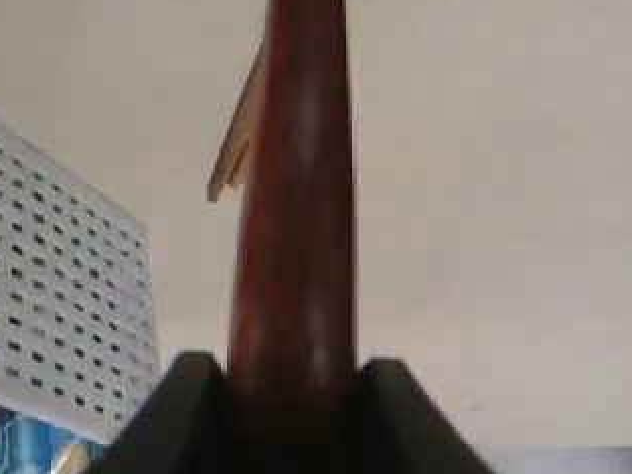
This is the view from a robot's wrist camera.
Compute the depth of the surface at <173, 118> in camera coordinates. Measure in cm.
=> 32.3 cm.
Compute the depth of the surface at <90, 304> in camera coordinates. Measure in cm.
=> 31.7 cm.
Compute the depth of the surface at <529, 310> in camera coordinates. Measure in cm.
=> 49.7 cm.
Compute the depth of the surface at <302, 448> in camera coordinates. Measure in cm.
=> 10.8 cm.
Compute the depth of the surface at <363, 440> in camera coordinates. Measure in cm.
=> 10.2 cm.
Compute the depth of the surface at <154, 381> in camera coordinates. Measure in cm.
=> 33.6 cm.
